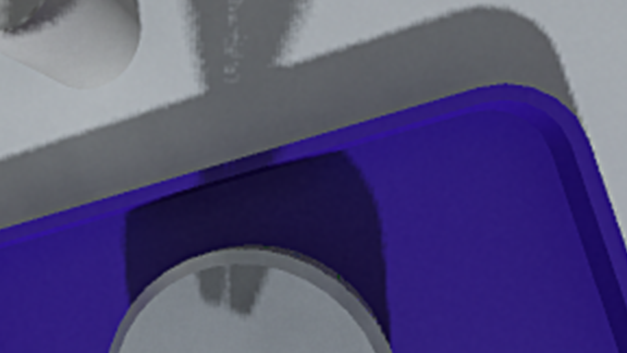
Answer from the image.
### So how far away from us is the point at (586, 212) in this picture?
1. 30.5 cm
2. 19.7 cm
2

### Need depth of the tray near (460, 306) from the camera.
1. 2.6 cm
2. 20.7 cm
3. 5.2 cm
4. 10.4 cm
2

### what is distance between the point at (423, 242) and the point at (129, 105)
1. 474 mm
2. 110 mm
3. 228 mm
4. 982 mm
2

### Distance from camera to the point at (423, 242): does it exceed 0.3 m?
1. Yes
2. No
2

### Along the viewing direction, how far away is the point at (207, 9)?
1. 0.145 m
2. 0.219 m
2

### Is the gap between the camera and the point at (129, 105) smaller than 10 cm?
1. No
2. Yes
1

